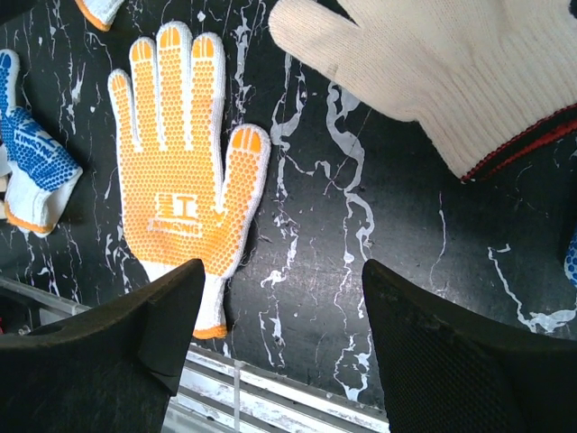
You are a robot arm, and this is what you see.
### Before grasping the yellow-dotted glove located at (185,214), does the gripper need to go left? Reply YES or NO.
YES

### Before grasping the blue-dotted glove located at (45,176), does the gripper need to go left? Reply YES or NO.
YES

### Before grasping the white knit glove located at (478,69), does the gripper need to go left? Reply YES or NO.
NO

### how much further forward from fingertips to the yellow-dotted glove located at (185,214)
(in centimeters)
9.7

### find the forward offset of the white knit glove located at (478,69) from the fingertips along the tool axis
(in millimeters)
83

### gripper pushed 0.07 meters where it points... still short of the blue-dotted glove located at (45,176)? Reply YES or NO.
YES

